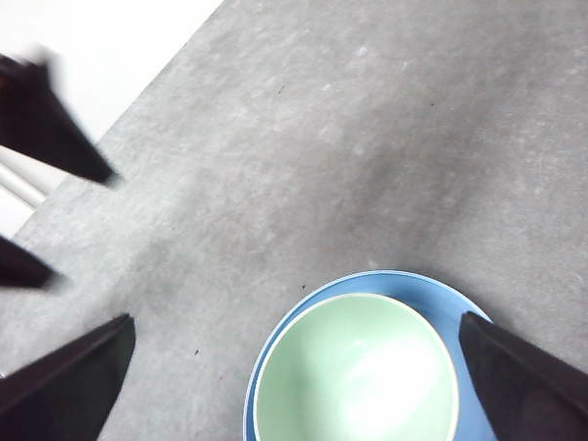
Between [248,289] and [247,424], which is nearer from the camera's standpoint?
[247,424]

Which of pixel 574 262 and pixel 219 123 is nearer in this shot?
pixel 574 262

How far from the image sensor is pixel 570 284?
0.315 m

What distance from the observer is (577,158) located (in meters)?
0.366

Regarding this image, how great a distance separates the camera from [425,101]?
0.484 metres

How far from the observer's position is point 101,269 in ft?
1.890

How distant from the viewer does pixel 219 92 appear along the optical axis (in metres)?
0.701

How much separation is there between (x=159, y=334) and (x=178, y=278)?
0.215ft

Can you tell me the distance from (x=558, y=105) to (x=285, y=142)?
0.293m

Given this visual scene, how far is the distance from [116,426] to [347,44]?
0.538m

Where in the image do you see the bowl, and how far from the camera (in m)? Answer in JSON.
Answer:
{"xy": [356, 379], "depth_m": 0.341}

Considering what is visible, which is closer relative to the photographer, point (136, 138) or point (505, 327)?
point (505, 327)

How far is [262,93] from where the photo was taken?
2.108ft

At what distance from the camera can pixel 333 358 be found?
346 mm

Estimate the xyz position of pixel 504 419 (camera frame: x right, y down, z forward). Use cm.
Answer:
(4.8, 4.5, 10.0)

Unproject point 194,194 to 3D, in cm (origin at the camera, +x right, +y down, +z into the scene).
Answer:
(-13.0, -3.3, 57.8)

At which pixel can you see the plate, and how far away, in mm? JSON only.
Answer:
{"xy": [368, 281], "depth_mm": 363}

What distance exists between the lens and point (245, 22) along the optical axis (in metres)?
0.805

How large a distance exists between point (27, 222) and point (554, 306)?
0.763m
